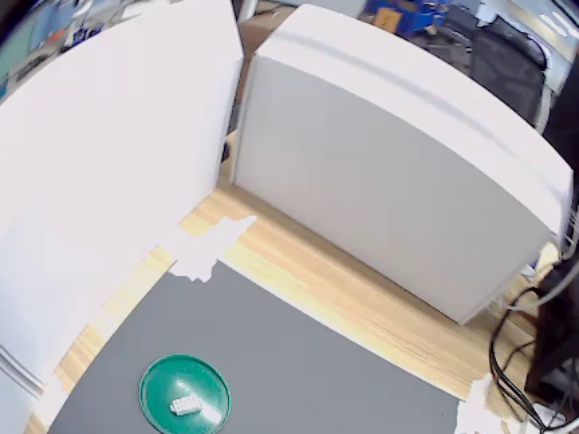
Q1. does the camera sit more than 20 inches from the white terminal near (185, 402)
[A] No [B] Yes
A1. [A] No

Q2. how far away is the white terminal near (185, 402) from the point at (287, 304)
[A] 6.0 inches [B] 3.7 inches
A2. [A] 6.0 inches

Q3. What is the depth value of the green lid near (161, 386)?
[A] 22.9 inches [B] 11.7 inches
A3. [B] 11.7 inches

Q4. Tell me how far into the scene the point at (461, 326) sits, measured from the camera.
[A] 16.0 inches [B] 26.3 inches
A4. [A] 16.0 inches

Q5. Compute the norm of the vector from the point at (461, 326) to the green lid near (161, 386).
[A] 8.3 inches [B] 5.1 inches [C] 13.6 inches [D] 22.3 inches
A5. [C] 13.6 inches

